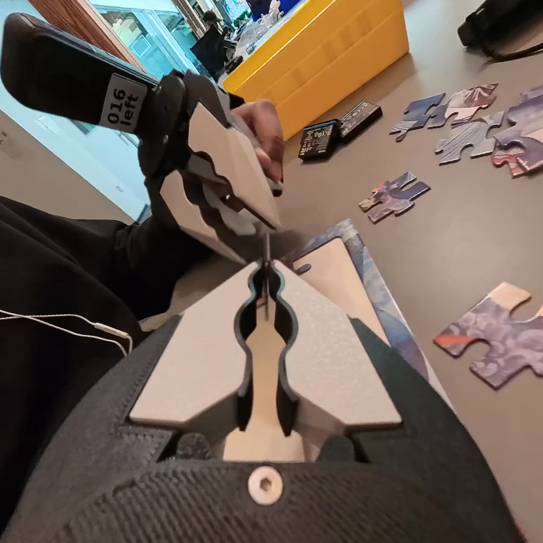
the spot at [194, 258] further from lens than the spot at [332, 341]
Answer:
yep
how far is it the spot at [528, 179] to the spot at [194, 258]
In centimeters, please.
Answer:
33.5
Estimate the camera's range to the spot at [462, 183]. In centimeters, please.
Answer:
20.7
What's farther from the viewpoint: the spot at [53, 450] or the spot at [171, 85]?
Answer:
spot at [171, 85]
